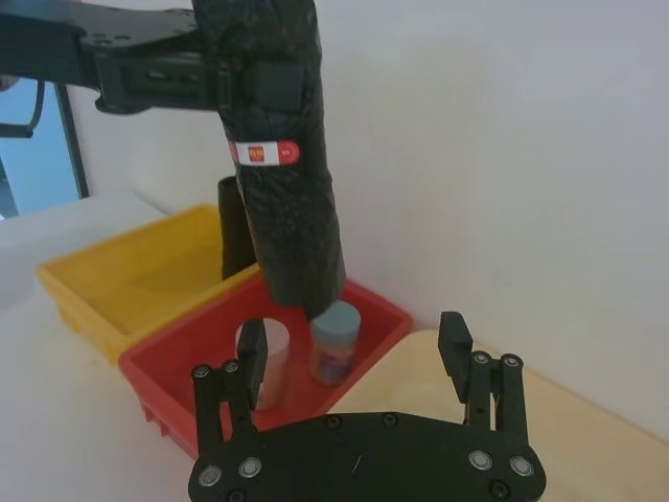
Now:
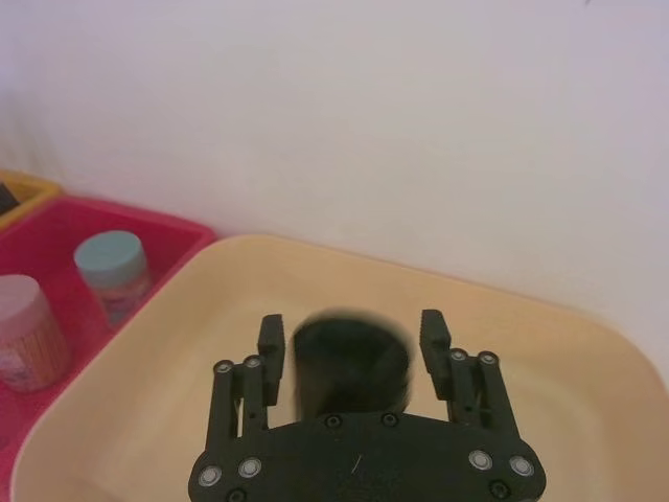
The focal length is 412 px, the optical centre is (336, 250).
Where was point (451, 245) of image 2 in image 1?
[649, 403]
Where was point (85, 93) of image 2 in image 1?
[344, 190]
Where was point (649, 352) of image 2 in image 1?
out of view
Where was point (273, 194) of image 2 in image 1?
[477, 305]
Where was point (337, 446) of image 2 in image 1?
on the gripper
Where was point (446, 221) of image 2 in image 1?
[651, 380]
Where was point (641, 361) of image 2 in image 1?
out of view
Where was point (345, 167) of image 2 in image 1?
[557, 306]
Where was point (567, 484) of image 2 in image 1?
out of view
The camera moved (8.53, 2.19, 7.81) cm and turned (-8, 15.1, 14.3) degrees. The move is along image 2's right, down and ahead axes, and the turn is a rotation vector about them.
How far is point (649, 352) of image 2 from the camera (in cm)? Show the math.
In image 1: out of view, so can't triangulate
Depth ≈ 30.6 cm
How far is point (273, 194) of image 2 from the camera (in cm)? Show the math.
In image 1: (477, 305)
Lens distortion: small
Without the rotation = (477, 305) rotated by (8, -15.1, -14.3) degrees = (365, 225)
Parallax in x = 365 - 273 = 92 px
Pixels from centre = 365 - 336 = 29 px
Depth = (focal length * move right - pixels from centre * move ahead) / parallax = (412 * 8.53 - 29 * 7.81) / 92 = (3514.36 - 226.49) / 92 = 3287.87 / 92 = 35.7 cm
